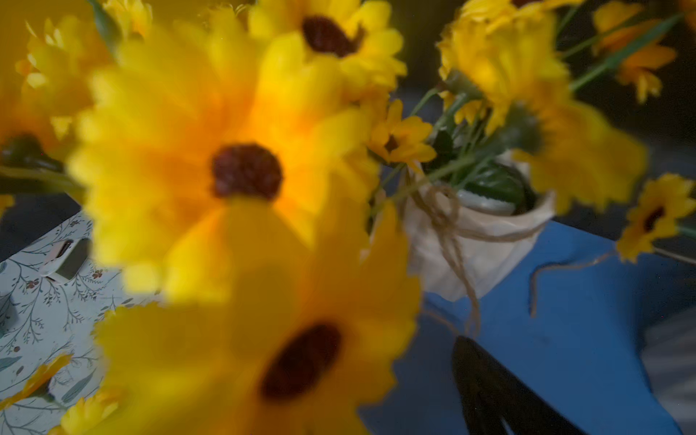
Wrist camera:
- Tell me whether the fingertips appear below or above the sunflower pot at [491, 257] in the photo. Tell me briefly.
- In the photo, the fingertips are below the sunflower pot at [491, 257].
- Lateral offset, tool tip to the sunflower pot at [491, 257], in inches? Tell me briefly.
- Measured left/right from the fingertips, the sunflower pot at [491, 257] sits 3.2in to the right.
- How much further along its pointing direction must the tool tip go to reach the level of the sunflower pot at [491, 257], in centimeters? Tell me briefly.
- The approach-axis offset between the TCP and the sunflower pot at [491, 257] is 4.6cm.
